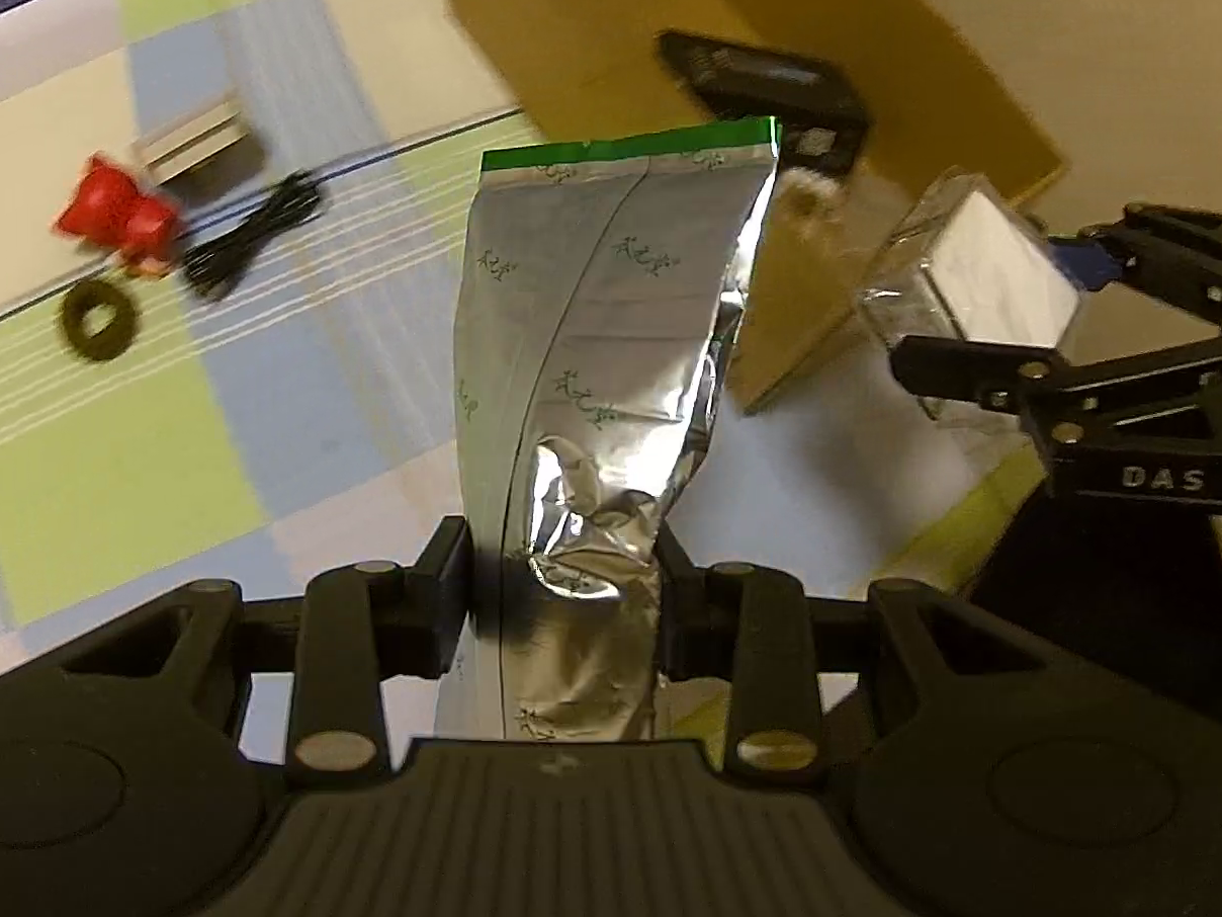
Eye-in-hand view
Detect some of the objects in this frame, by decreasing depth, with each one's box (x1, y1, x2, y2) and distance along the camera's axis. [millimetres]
1. black plastic device: [659, 30, 871, 178]; 413 mm
2. black coiled cable: [182, 172, 323, 301]; 359 mm
3. red figurine: [55, 155, 180, 275]; 333 mm

